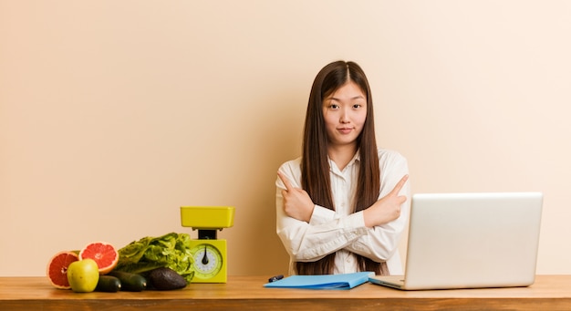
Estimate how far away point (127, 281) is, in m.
2.090
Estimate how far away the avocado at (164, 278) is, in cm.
210.5
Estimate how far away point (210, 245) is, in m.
2.404
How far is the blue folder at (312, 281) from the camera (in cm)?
218.0
